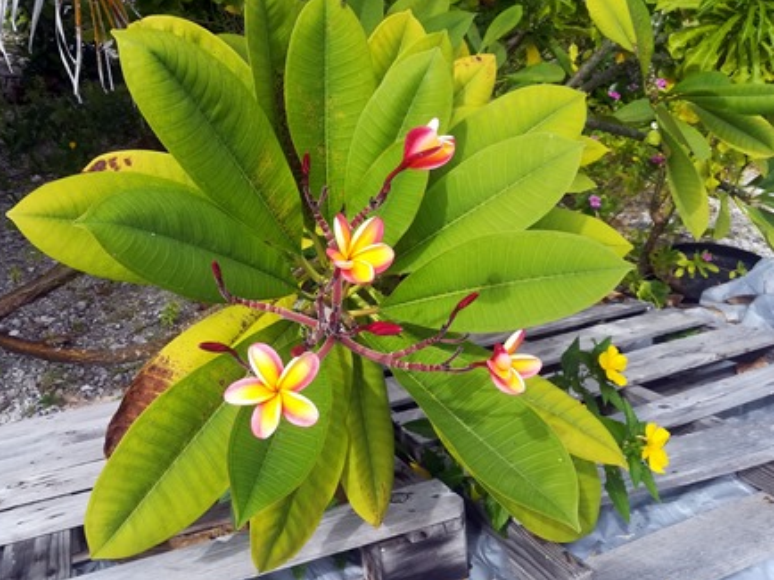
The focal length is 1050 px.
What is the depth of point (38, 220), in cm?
90.6
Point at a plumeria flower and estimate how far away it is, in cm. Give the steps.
Location: (275, 389)
Edges: (254, 434), (305, 352)
Size in the image = sqrt((305 - 254)^2 + (434 - 352)^2) = 97 px
True size ≈ 6.7 cm
Depth = focal length * true size / size in the image = 1050 * 6.7 / 97 = 72.5 cm
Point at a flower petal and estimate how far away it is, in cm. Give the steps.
Location: (247, 391)
Edges: (223, 395), (273, 391)
Size in the image = sqrt((273 - 223)^2 + (395 - 391)^2) = 50 px
True size ≈ 3.4 cm
Depth = focal length * true size / size in the image = 1050 * 3.4 / 50 = 71.4 cm
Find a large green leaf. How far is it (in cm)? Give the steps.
Location: (507, 281)
Edges: (382, 302), (626, 263)
Size in the image = sqrt((626 - 382)^2 + (302 - 263)^2) = 247 px
True size ≈ 21.1 cm
Depth = focal length * true size / size in the image = 1050 * 21.1 / 247 = 89.7 cm
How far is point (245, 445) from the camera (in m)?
0.851
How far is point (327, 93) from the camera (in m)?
1.005
